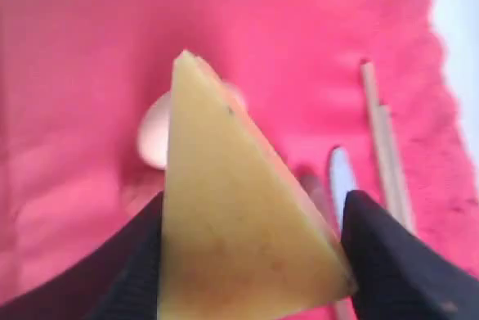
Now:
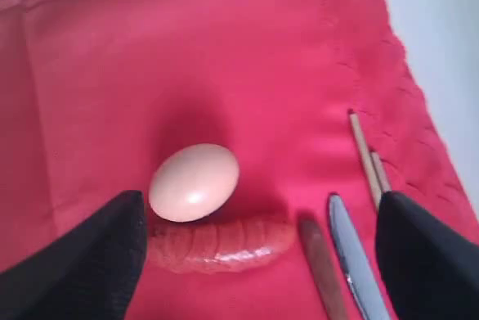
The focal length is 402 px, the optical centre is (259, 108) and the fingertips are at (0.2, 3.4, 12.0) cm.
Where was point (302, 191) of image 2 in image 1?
[305, 140]
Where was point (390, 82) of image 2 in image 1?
[410, 33]
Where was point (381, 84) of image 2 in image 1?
[401, 35]
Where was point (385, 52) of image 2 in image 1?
[410, 1]
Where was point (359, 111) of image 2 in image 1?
[373, 60]
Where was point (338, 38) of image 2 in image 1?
out of view
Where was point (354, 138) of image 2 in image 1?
[363, 90]
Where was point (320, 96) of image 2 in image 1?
[334, 41]
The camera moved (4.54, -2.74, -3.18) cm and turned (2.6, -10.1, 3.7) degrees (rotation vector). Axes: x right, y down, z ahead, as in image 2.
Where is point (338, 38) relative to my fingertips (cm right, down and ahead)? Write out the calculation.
Same point in image 1: out of view, so can't triangulate
Estimated depth ≈ 29.8 cm
Right of the camera = (x − centre x) × depth ÷ focal length = (338 − 259) × 29.8 ÷ 402 = 5.9 cm
Down from the camera = (y − centre y) × depth ÷ focal length = (38 − 108) × 29.8 ÷ 402 = -5.2 cm
Offset = (right, down, depth) − fingertips = (5.9, -5.2, 29.8) − (0.2, 3.4, 12.0) = (5.7, -8.6, 17.8) cm
Is that point where the fingertips would close? no
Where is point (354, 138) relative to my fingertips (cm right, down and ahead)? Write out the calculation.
Same point in image 1: (363, 90)
Lens distortion: small
With the camera's turn undone = (363, 90) rotated by (-2.6, 10.1, -3.7) degrees = (442, 98)
Shift in x = 442 − 354 = 88 px
Pixels from centre = 442 − 259 = 183 px
Depth = (focal length × move right − pixels from centre × move ahead) ÷ shift = (402 × 4.54 − 183 × (-3.18)) ÷ 88 = (1825.08 − (-581.94)) ÷ 88 = 2407.02 ÷ 88 = 27.4 cm
Right of the camera = (x − centre x) × depth ÷ focal length = (354 − 259) × 27.4 ÷ 402 = 6.5 cm
Down from the camera = (y − centre y) × depth ÷ focal length = (138 − 108) × 27.4 ÷ 402 = 2.0 cm
Offset = (right, down, depth) − fingertips = (6.5, 2.0, 27.4) − (0.2, 3.4, 12.0) = (6.3, -1.4, 15.4) cm
Is that point where the fingertips would close? no
